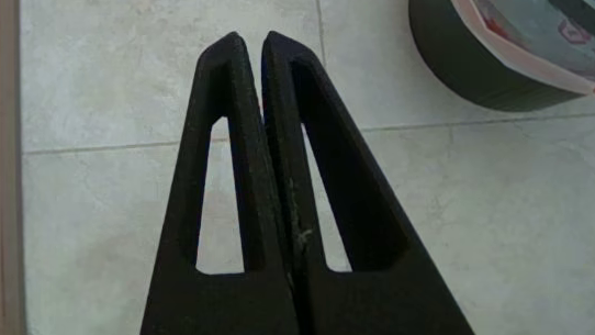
Operator: Checking: how far is the spot at pixel column 55, row 45 from my camera right now (cm)?
Robot: Approximately 67.1cm.
Operator: Let me know the depth of the spot at pixel column 512, row 276. [cm]
Robot: Somewhere near 70.1cm.
Operator: Can you measure the spot at pixel column 498, row 121 to the spot at pixel column 43, row 188 (cm)?
Robot: Around 44.4cm, point to point.
Operator: For this image, determine the depth of the spot at pixel column 412, row 76. [cm]
Robot: Somewhere near 71.5cm.
Operator: Let me check the distance from the spot at pixel column 412, row 76 to the spot at pixel column 9, row 135. [cm]
Robot: Roughly 38.9cm.
Operator: What is the Euclidean distance between the spot at pixel column 469, row 276 and the spot at pixel column 512, row 276 (cm)?
Robot: I get 4.0cm.
Operator: Camera-to-spot at pixel column 469, row 276 range (cm)?
Robot: The camera is 69.4cm from the spot at pixel column 469, row 276.
Operator: Can you tell how far the spot at pixel column 498, row 121 is from the camera (cm)?
Robot: Estimated at 72.4cm.
